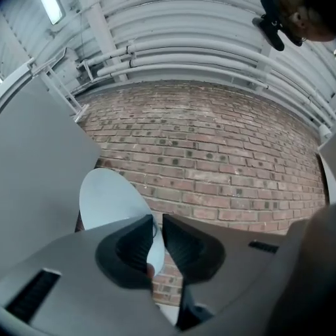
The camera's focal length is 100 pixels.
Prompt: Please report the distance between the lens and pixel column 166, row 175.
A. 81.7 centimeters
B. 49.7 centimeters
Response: B. 49.7 centimeters

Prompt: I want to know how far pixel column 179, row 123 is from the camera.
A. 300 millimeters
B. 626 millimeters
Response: B. 626 millimeters

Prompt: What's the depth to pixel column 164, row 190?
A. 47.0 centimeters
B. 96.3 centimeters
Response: A. 47.0 centimeters

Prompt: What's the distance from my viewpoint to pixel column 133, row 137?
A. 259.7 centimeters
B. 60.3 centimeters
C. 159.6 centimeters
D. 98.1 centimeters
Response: B. 60.3 centimeters

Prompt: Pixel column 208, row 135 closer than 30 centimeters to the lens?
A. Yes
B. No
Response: B. No

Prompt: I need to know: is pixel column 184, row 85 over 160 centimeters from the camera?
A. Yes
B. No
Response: B. No

